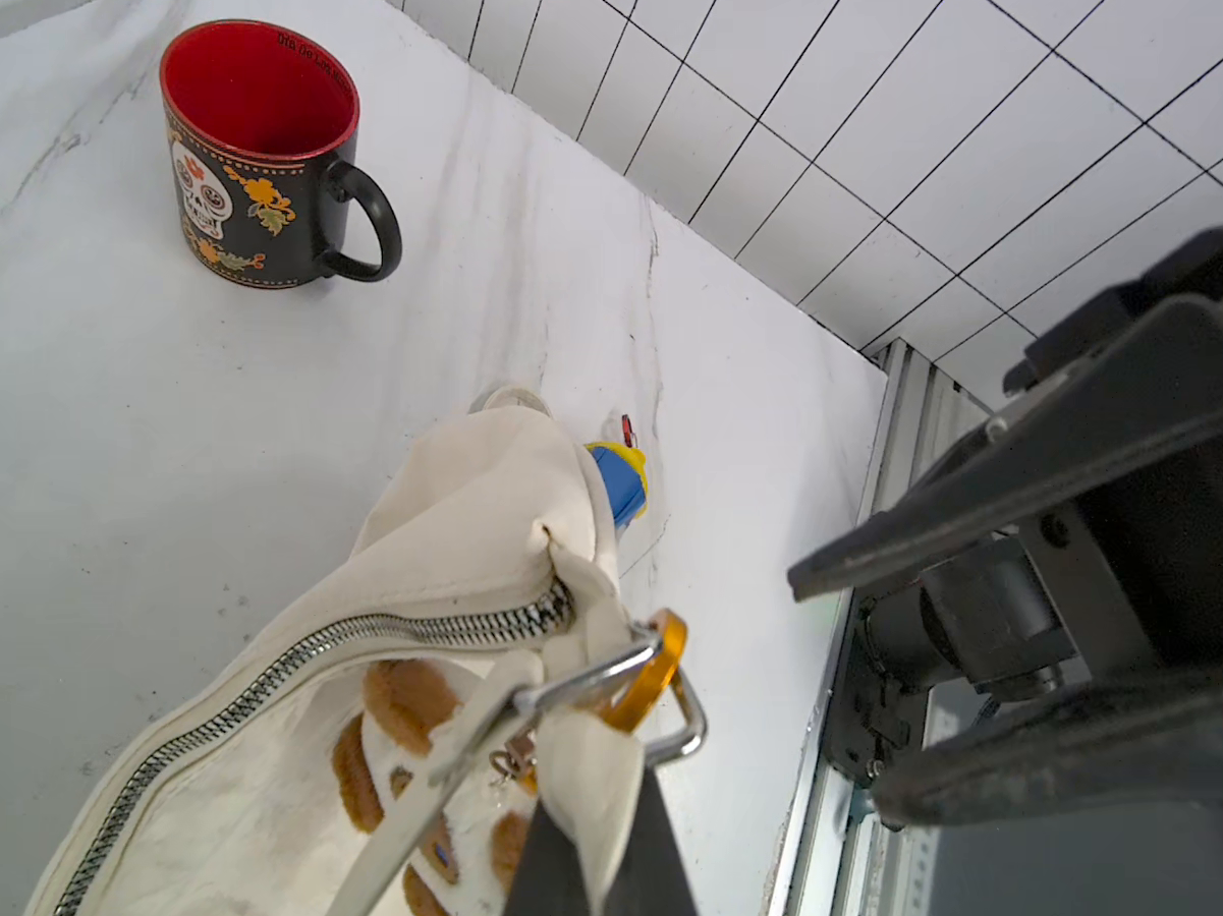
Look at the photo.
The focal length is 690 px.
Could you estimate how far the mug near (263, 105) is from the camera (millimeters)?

421 mm

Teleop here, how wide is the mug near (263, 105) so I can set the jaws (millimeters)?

102 mm

